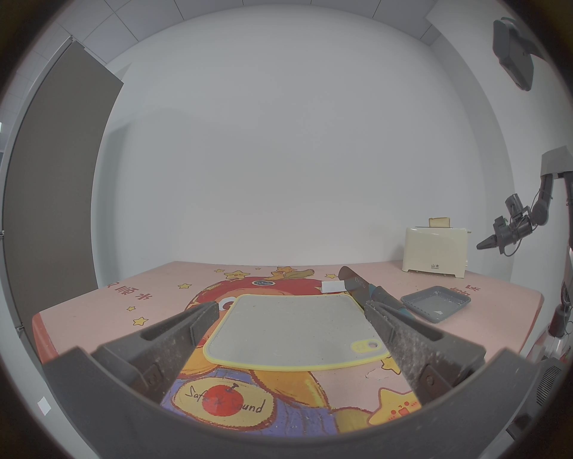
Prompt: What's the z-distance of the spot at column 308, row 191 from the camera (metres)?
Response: Approx. 0.600 m.

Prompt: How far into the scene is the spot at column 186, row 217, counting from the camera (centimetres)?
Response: Approx. 59.1 cm.

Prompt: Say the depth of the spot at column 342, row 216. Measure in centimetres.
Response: Approx. 60.6 cm.

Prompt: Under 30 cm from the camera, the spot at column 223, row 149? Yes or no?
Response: No.

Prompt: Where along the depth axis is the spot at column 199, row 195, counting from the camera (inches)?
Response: Approx. 23.2 in.

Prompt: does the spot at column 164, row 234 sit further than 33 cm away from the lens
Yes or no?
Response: Yes.

